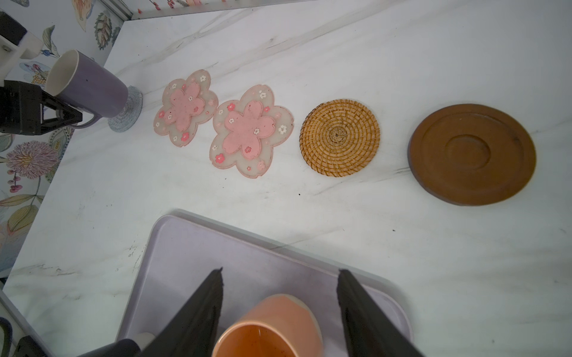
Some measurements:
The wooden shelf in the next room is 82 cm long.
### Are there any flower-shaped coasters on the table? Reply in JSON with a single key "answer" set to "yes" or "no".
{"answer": "yes"}

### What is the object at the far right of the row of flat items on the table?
It is a brown oval saucer or coaster with a round recess in the middle.

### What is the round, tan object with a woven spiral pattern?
It is a woven coaster.

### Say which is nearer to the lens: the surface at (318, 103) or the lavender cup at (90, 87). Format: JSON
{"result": "surface at (318, 103)"}

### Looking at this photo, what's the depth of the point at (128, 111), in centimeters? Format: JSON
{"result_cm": 45.2}

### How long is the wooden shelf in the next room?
82 cm

